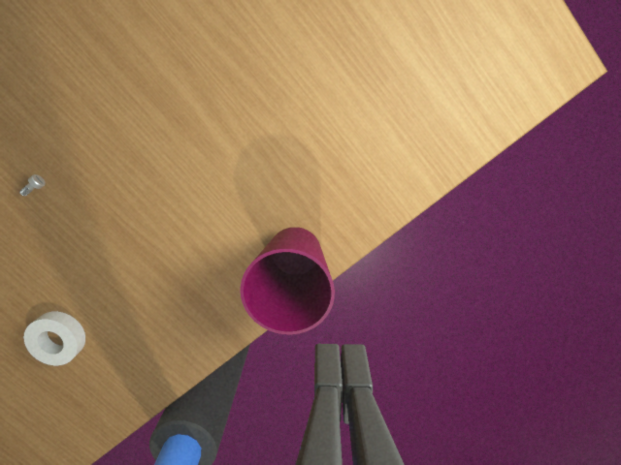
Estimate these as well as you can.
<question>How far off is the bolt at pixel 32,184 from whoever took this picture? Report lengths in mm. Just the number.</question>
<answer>451</answer>
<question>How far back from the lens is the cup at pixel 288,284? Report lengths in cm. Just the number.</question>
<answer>46.5</answer>
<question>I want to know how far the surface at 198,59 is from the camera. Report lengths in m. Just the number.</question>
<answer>0.421</answer>
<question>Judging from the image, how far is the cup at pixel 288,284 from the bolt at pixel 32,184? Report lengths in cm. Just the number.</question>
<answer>29.7</answer>
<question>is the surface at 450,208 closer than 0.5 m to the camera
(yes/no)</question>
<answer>no</answer>
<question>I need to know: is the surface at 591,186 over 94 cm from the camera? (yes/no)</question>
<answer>yes</answer>
